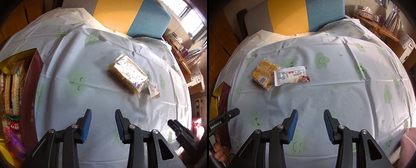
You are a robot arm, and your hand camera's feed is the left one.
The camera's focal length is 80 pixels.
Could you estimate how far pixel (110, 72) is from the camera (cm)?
19.6 cm
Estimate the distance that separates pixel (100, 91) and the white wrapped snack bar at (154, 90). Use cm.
15.7 cm
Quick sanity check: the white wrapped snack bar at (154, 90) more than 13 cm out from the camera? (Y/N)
Y
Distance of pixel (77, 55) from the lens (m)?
0.182 m
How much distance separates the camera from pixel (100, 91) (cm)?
17.3 cm
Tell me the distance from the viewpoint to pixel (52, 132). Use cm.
6.1 cm
